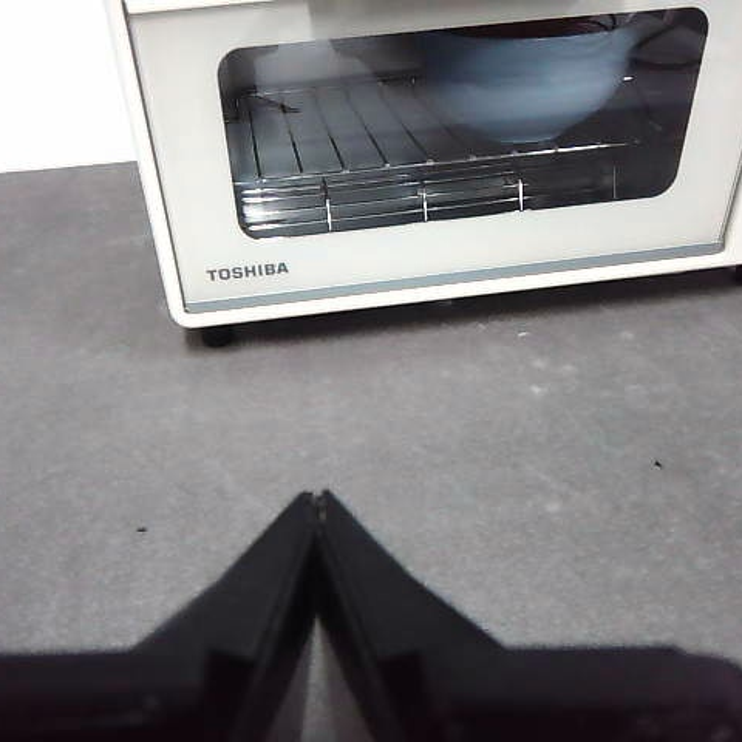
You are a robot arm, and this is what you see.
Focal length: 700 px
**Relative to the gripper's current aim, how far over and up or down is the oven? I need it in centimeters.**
right 10.9 centimetres, up 6.4 centimetres

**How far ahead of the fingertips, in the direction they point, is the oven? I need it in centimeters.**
approximately 24.7 centimetres

